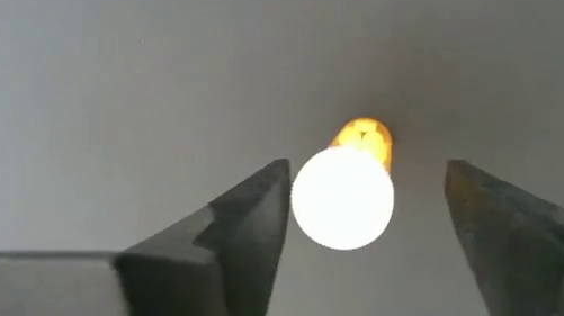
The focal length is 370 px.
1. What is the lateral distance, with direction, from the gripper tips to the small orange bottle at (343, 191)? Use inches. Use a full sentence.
With respect to the gripper tips, the lateral displacement of the small orange bottle at (343, 191) is 0.3 inches to the left.
